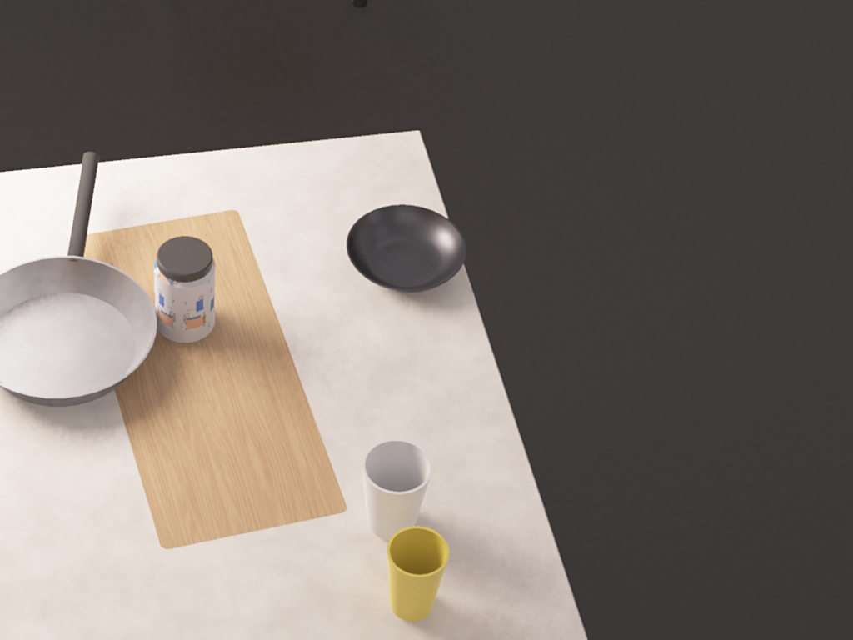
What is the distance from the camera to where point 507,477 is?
2.69 meters

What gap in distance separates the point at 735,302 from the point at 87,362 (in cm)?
149.4

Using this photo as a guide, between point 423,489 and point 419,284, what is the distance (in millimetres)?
422

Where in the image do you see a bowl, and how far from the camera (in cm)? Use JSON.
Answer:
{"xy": [406, 247], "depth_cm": 293.0}

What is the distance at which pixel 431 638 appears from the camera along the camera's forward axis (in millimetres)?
2518

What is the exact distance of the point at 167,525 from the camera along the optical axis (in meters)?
2.60

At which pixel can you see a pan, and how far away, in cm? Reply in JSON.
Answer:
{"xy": [72, 319], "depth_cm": 279.7}

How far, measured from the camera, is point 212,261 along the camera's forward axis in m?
2.73

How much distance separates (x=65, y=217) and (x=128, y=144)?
1.12m

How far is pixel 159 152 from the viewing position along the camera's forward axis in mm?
4023

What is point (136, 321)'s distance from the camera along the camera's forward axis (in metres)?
2.79

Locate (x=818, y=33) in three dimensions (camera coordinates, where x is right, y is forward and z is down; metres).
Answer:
(0.789, 4.403, -0.576)

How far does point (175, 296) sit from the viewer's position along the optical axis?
272.1 cm

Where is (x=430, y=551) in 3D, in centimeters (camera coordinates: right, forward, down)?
(0.4, 251.2, 26.6)

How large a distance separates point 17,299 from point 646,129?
169.4cm

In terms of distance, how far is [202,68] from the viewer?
418.7 cm

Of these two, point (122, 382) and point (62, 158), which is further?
point (62, 158)

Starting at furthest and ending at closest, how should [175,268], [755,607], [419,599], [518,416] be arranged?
[518,416]
[755,607]
[175,268]
[419,599]

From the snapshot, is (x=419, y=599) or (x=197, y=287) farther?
(x=197, y=287)
